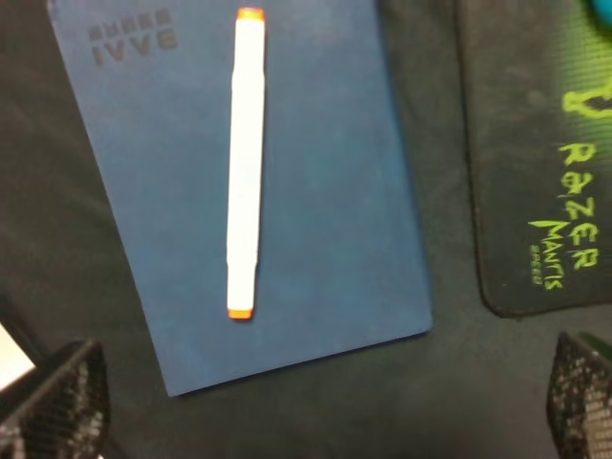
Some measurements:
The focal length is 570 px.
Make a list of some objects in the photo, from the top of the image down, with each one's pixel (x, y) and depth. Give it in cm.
1. black green mouse pad: [537, 74]; 31.6 cm
2. white marker pen: [248, 76]; 29.1 cm
3. blue notebook: [342, 268]; 31.6 cm

